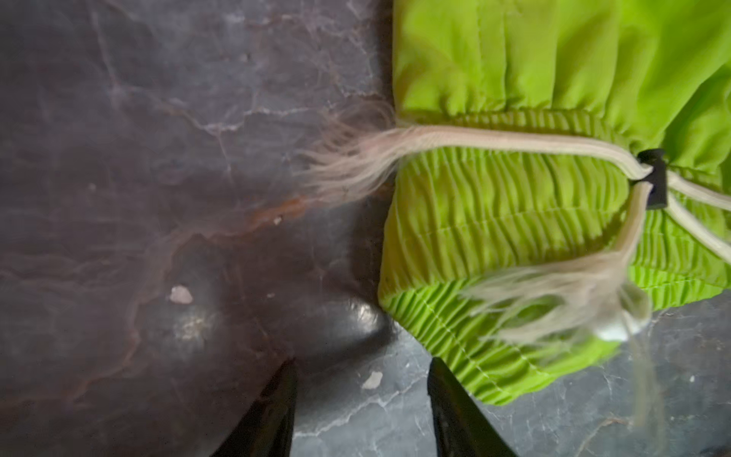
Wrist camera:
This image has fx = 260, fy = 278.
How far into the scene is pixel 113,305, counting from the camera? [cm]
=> 8.0
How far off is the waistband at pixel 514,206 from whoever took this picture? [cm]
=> 8.3
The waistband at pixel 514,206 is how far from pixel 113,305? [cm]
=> 13.0
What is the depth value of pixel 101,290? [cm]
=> 7.8
